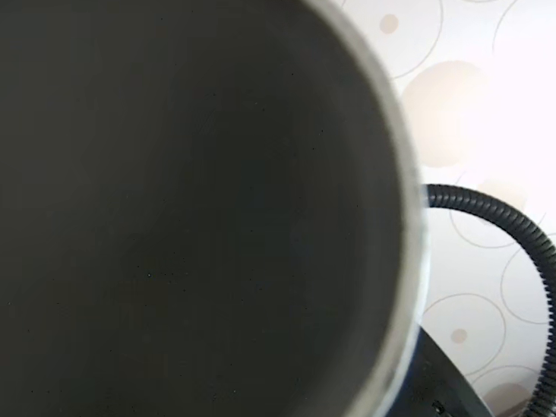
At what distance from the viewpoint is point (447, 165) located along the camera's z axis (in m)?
0.651

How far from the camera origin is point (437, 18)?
1.995ft

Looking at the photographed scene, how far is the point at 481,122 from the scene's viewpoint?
0.645 m

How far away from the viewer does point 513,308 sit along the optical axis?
71.0cm

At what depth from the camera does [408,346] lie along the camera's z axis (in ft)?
0.216

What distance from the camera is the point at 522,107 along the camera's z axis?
25.60 inches

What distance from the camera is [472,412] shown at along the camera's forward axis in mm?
238

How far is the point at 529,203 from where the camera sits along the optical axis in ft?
2.234

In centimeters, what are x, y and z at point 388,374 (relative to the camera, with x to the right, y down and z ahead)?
(1.1, 1.8, 6.4)

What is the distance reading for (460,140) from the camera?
646 mm
